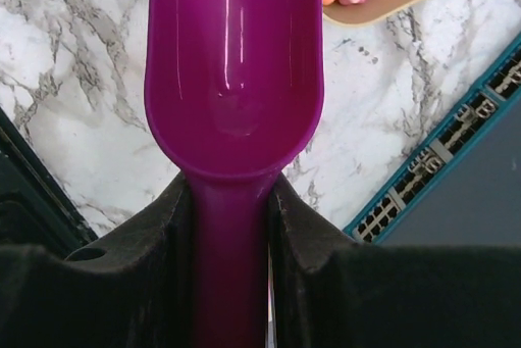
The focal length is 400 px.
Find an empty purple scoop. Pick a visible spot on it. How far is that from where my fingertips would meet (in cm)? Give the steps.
Where the fingertips would meet: pixel (237, 172), depth ≈ 14.9 cm
Empty purple scoop: pixel (235, 26), depth ≈ 14.9 cm
Forward = object depth − fingertip depth = 14.9 − 14.9 = 0.0 cm
Right of the fingertips ≈ -0.1 cm
Down from the fingertips ≈ -5.4 cm
Distance = √(forward² + right² + down²) = √(0.0² + (-0.1)² + (-5.4)²) = 5.4 cm
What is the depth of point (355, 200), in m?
0.43
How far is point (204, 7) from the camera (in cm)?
14.7
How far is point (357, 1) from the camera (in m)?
0.26
